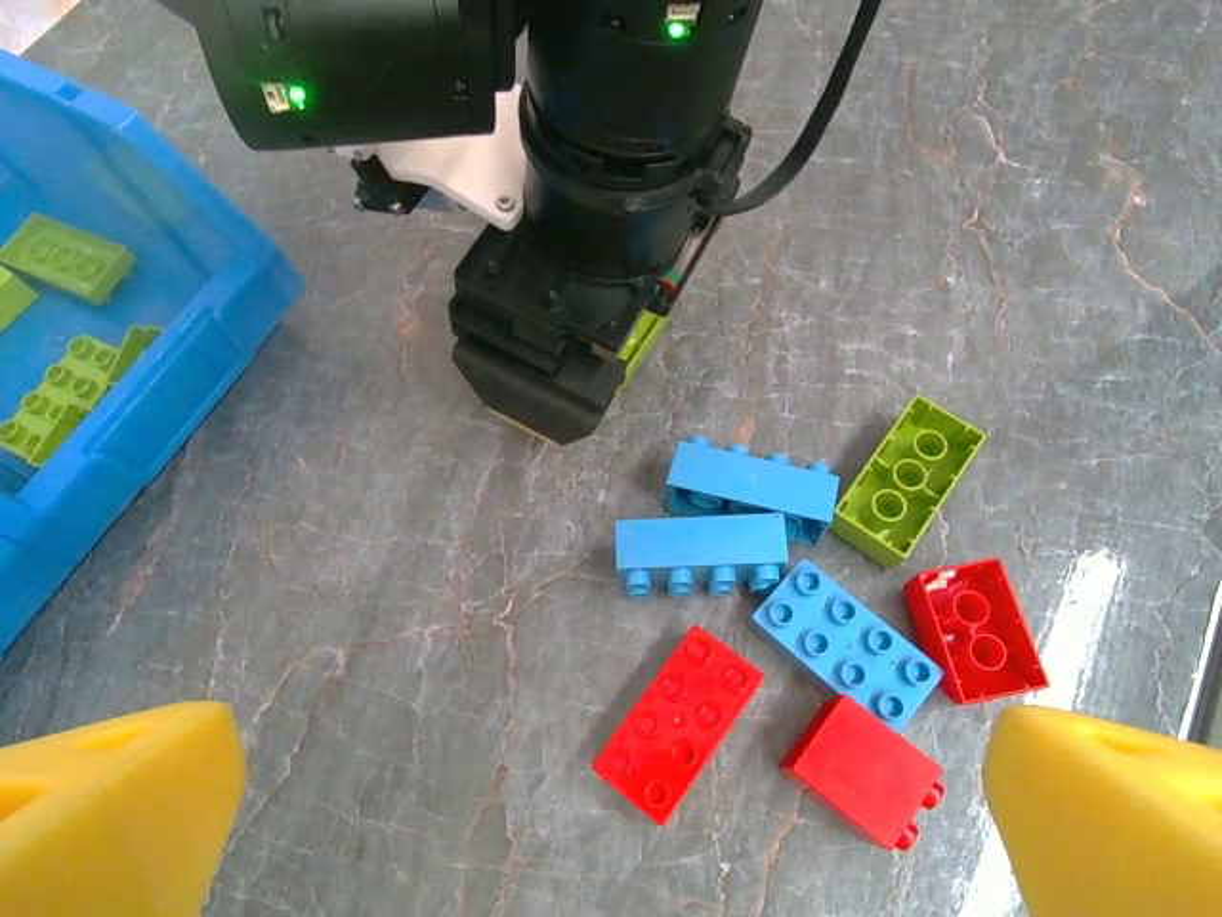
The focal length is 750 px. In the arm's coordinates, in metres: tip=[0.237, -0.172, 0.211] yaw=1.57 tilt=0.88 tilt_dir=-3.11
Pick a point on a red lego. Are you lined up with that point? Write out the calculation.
Red lego: pixel (655, 755)
Where the gripper would land if it went straight down: (640, 779)
Offset right in the image: about 0.006 m
Offset up in the image: about 0.008 m
Image right, in the arm's axes = (cos(yaw), sin(yaw)) = (cos(1.57), sin(1.57)) = (0.001, 1.000)
Image up, in the arm's axes = (-sin(yaw), cos(yaw)) = (-1.000, 0.001)
Move = offset right * image right + offset up * image up = 0.006 * (0.001, 1.000) + 0.008 * (-1.000, 0.001) = (-0.008, 0.006) m
Target = tip + move = (0.237, -0.172) + (-0.008, 0.006) = (0.229, -0.166) m
Length of the move = sqrt((-0.008)^2 + 0.006^2) = 0.010 m
Lined up (within 0.02 m)? 0.010 < 0.02, so yes
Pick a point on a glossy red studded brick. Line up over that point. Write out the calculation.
Glossy red studded brick: pixel (867, 772)
Where the gripper would land if it went straight down: (640, 779)
Offset right in the image: about 0.075 m
Offset up in the image: about 0.001 m
Image right, in the arm's axes = (cos(yaw), sin(yaw)) = (cos(1.57), sin(1.57)) = (0.001, 1.000)
Image up, in the arm's axes = (-sin(yaw), cos(yaw)) = (-1.000, 0.001)
Move = offset right * image right + offset up * image up = 0.075 * (0.001, 1.000) + 0.001 * (-1.000, 0.001) = (-0.001, 0.075) m
Target = tip + move = (0.237, -0.172) + (-0.001, 0.075) = (0.236, -0.097) m
Length of the move = sqrt((-0.001)^2 + 0.075^2) = 0.075 m
Lined up already (within 0.02 m)? 0.075 >= 0.02, so no
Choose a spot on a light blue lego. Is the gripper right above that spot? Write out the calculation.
Light blue lego: pixel (812, 619)
Where the gripper would land if it went straight down: (640, 779)
Offset right in the image: about 0.065 m
Offset up in the image: about 0.054 m
Image right, in the arm's axes = (cos(yaw), sin(yaw)) = (cos(1.57), sin(1.57)) = (0.001, 1.000)
Image up, in the arm's axes = (-sin(yaw), cos(yaw)) = (-1.000, 0.001)
Move = offset right * image right + offset up * image up = 0.065 * (0.001, 1.000) + 0.054 * (-1.000, 0.001) = (-0.054, 0.065) m
Target = tip + move = (0.237, -0.172) + (-0.054, 0.065) = (0.183, -0.107) m
Length of the move = sqrt((-0.054)^2 + 0.065^2) = 0.085 m
Lined up (within 0.02 m)? 0.085 >= 0.02, so no
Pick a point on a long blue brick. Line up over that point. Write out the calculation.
Long blue brick: pixel (711, 482)
Where the gripper would land if it went straight down: (640, 779)
Offset right in the image: about 0.030 m
Offset up in the image: about 0.105 m
Image right, in the arm's axes = (cos(yaw), sin(yaw)) = (cos(1.57), sin(1.57)) = (0.001, 1.000)
Image up, in the arm's axes = (-sin(yaw), cos(yaw)) = (-1.000, 0.001)
Move = offset right * image right + offset up * image up = 0.030 * (0.001, 1.000) + 0.105 * (-1.000, 0.001) = (-0.105, 0.030) m
Target = tip + move = (0.237, -0.172) + (-0.105, 0.030) = (0.132, -0.142) m
Length of the move = sqrt((-0.105)^2 + 0.030^2) = 0.109 m
Lined up already (within 0.02 m)? 0.109 >= 0.02, so no
